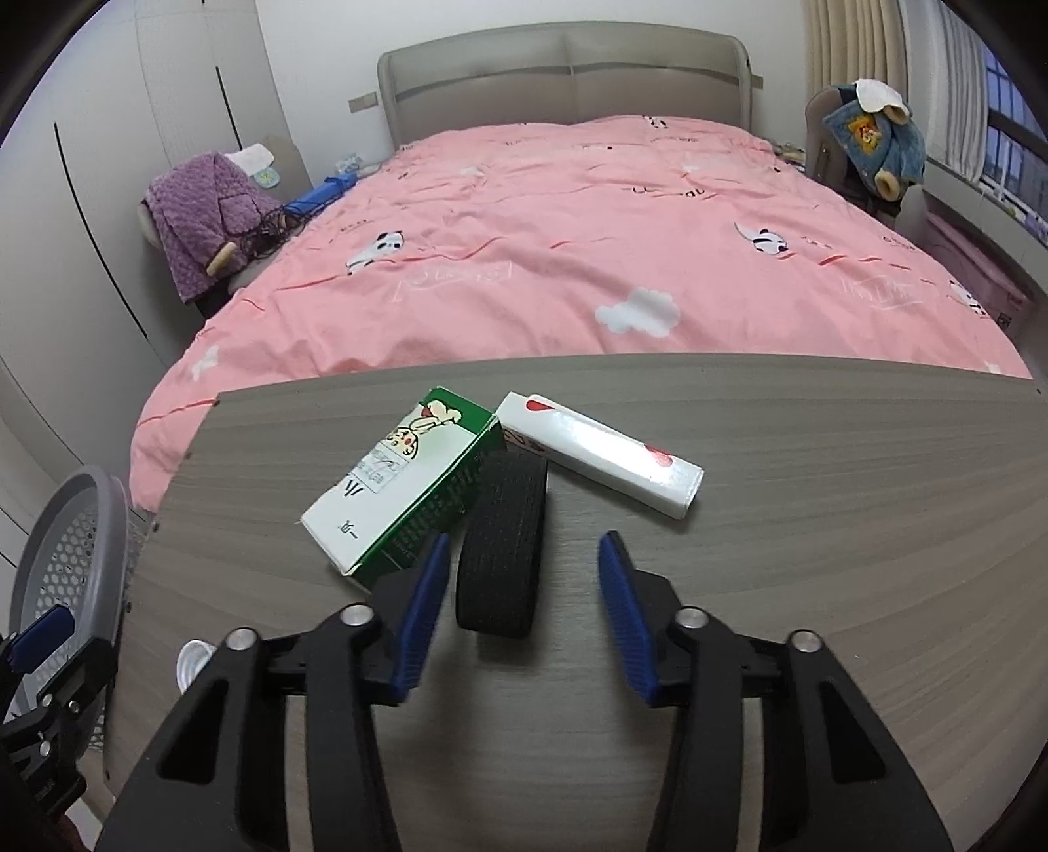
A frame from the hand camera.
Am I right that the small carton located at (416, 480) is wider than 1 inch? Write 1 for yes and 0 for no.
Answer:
1
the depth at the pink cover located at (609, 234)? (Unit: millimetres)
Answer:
442
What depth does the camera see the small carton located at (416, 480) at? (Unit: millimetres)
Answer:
137
